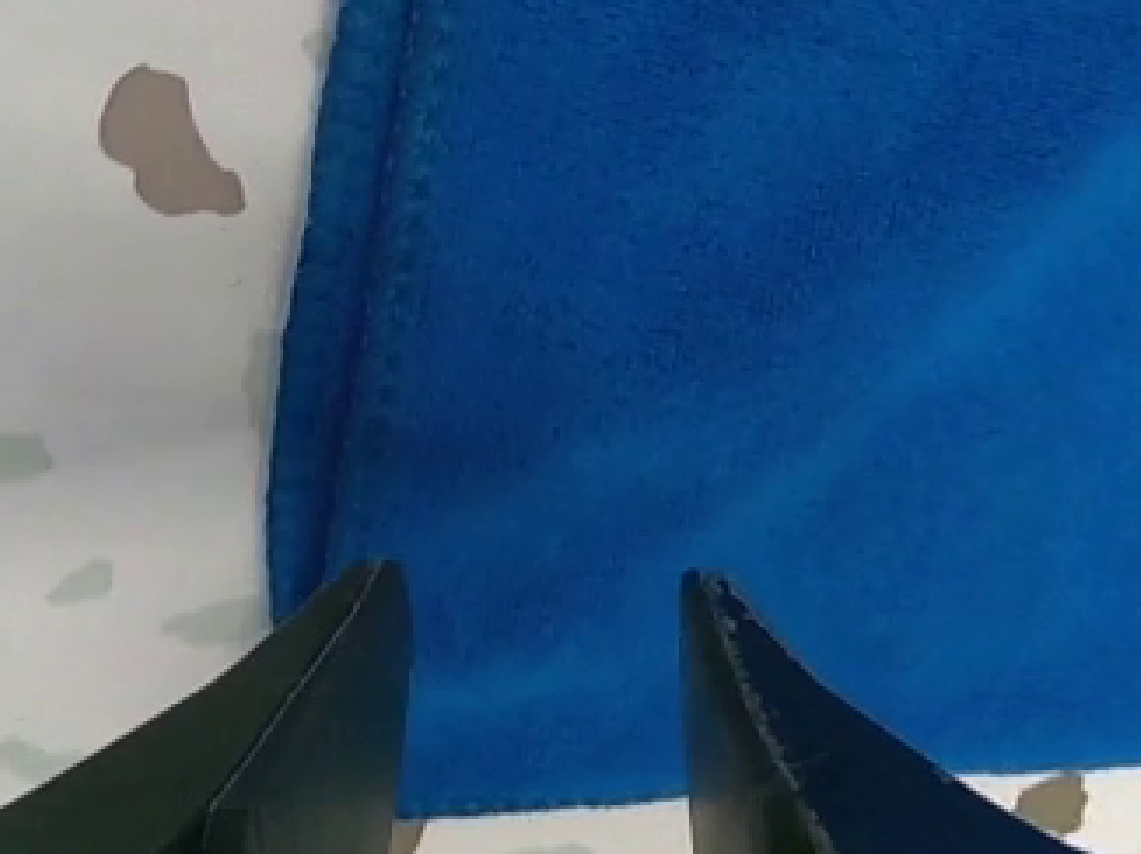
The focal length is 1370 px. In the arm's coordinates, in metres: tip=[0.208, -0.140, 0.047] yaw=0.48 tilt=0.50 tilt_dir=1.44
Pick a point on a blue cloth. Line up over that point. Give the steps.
Blue cloth: at (1016, 131)
Spot straight below the gripper: (466, 445)
Error right in the picture ~ 0.077 m
Error up in the picture ~ 0.037 m
Picture right, in the arm's axes = (cos(yaw), sin(yaw)) = (cos(0.48), sin(0.48)) = (0.887, 0.462)
Picture up, in the arm's axes = (-sin(yaw), cos(yaw)) = (-0.462, 0.887)
Move = error right * picture right + error up * picture up = 0.077 * (0.887, 0.462) + 0.037 * (-0.462, 0.887) = (0.051, 0.068) m
Target = tip + move = (0.208, -0.140) + (0.051, 0.068) = (0.259, -0.072) m
Distance to move = sqrt(0.051**2 + 0.068**2) = 0.085 m
Lined up to begin with (within 0.02 m)? 0.085 >= 0.02, so no
